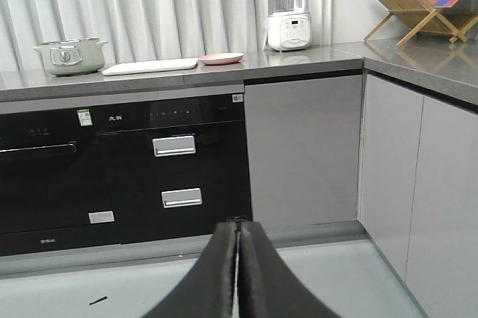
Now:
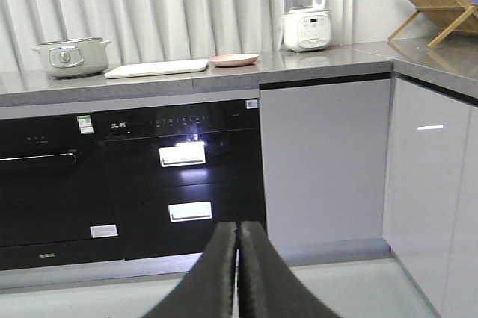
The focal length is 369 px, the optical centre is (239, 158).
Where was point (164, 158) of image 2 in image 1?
[158, 148]
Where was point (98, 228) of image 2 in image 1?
[96, 214]
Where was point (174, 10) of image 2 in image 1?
[165, 12]
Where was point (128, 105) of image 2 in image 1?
[124, 99]
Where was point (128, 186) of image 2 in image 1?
[124, 174]
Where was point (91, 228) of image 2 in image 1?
[89, 215]
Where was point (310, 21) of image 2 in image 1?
[291, 23]
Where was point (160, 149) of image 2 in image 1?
[154, 140]
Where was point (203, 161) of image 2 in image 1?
[194, 151]
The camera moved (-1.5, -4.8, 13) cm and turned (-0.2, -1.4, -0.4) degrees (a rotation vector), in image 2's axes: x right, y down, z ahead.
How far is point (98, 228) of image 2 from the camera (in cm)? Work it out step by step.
Same point in image 1: (96, 214)
Lens distortion: small
Without the rotation = (96, 214) rotated by (0.2, 1.4, 0.4) degrees = (106, 211)
Parallax in y = 211 - 228 = -17 px
Pixels from centre = 211 - 158 = 53 px
Depth = (focal length * move down - pixels from centre * move ahead) / parallax = (369 * (-4.8) - 53 * 13) / (-17) = (-1771.2 - 689) / (-17) = -2460.2 / (-17) = 144.7 cm
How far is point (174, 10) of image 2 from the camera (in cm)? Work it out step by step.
Same point in image 1: (165, 12)
Lens distortion: small
Without the rotation = (165, 12) rotated by (0.2, 1.4, 0.4) degrees = (175, 11)
Parallax in x = 175 - 174 = 1 px, too small to triangulate
Depth: about 176.4 cm
